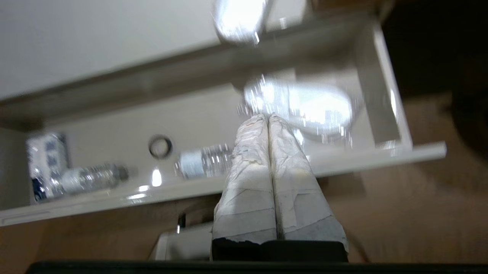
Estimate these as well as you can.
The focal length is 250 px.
| camera range to the bottle at (x=84, y=179) (centimeters) | 67.5 |
| physical length of the bottle at (x=84, y=179) (centimeters) | 19.5 |
| the bottle at (x=84, y=179) span across (centimeters) | 6.6 |
